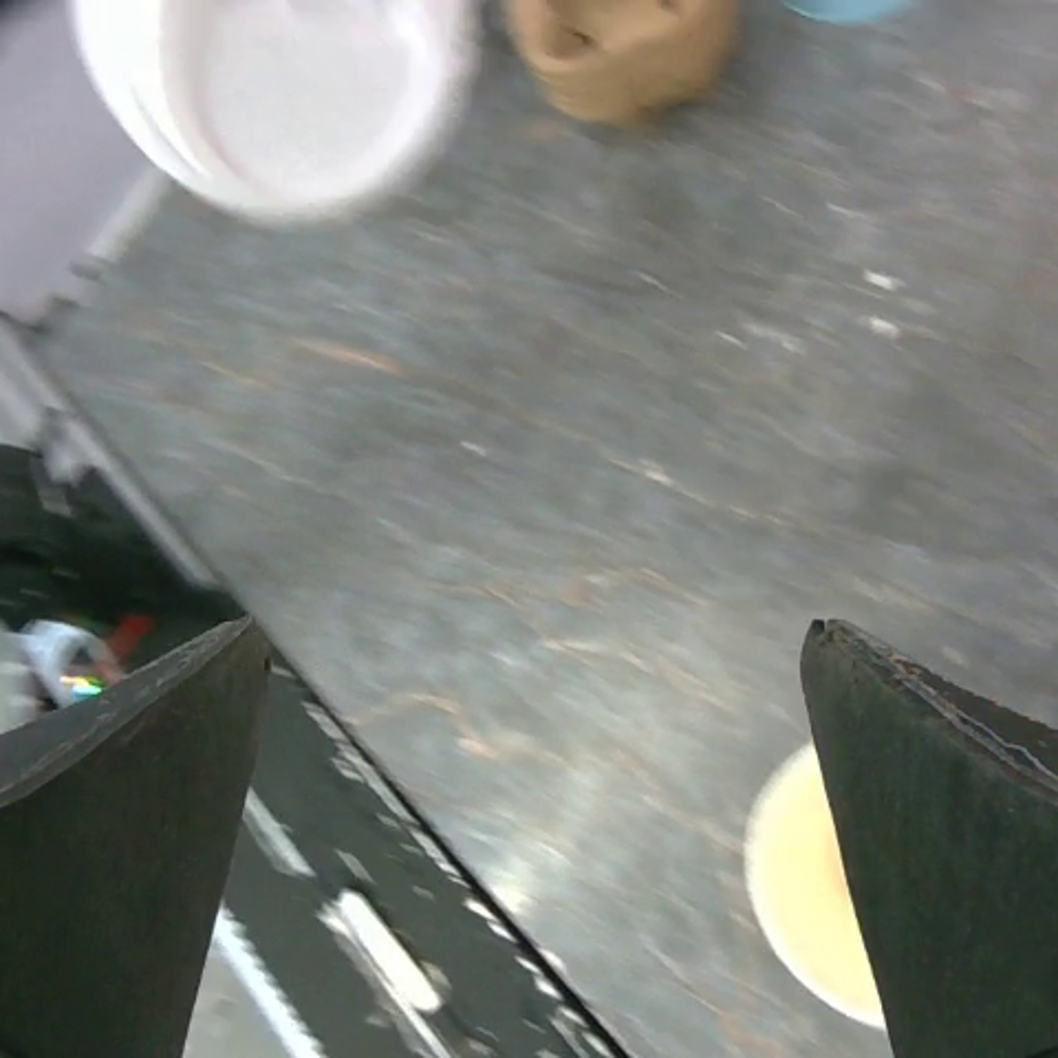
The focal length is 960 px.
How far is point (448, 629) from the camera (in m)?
0.51
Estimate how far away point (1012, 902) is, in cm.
8.3
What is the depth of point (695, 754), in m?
0.44
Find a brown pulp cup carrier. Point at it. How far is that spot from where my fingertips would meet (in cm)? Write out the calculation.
Where the fingertips would meet: pixel (531, 639), depth ≈ 15.0 cm
Brown pulp cup carrier: pixel (627, 56), depth ≈ 46.2 cm
Forward = object depth - fingertip depth = 46.2 - 15.0 = 31.2 cm
Right of the fingertips ≈ 4.3 cm
Down from the fingertips ≈ -24.9 cm
Total distance = sqrt(forward^2 + right^2 + down^2) = sqrt(31.2^2 + 4.3^2 + (-24.9)^2) = 40.1 cm
